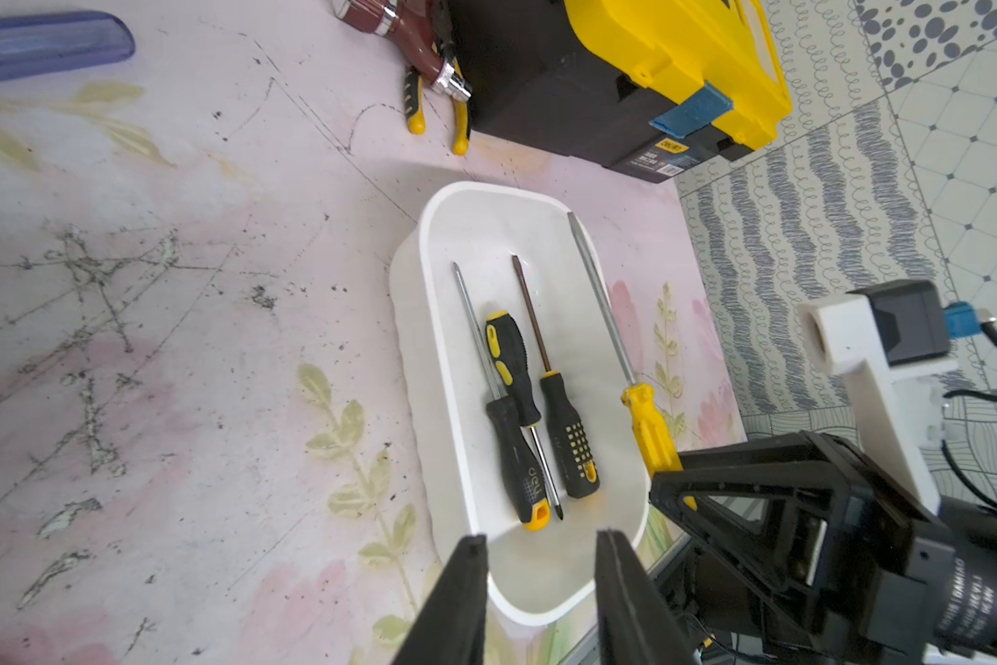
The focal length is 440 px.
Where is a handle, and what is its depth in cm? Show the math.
Location: (505, 338)
Edge pixels: (497, 312), (528, 426)
Size in pixels = sqrt((528 - 497)**2 + (426 - 312)**2) = 118 px
True size ~ 8.4 cm
Depth = focal length * true size / size in pixels = 440 * 8.4 / 118 = 31.3 cm
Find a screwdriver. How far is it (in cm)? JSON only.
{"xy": [521, 473], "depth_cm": 30.2}
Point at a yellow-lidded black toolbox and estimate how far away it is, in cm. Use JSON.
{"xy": [622, 66], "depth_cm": 31.6}
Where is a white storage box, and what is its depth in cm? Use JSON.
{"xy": [482, 224], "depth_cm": 33.4}
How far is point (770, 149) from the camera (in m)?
0.658
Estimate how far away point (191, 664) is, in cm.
18.8
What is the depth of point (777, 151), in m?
0.651
